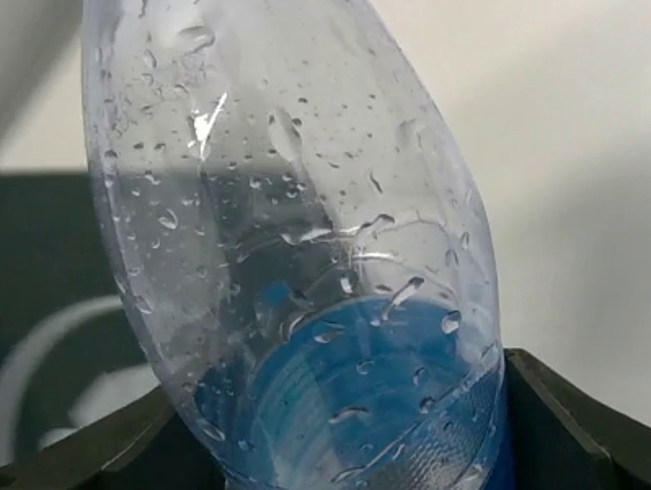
Q1. What's the as-the-crow-flies distance from the spot at pixel (516, 80) to the spot at pixel (563, 438) in meters?
A1. 0.281 m.

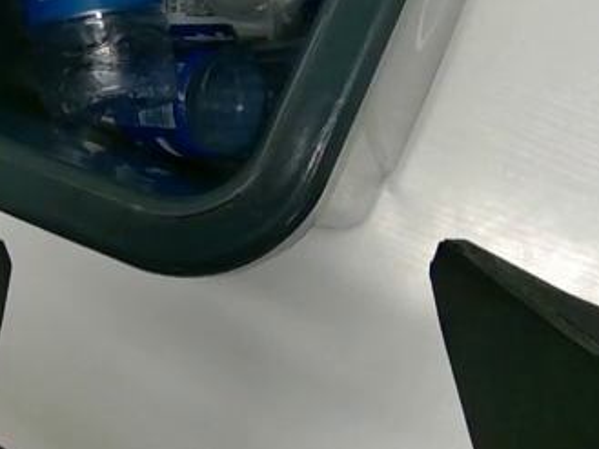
Q2. What's the as-the-crow-flies distance from the spot at pixel (295, 77) to the spot at pixel (51, 89) in meters?
A2. 0.228 m.

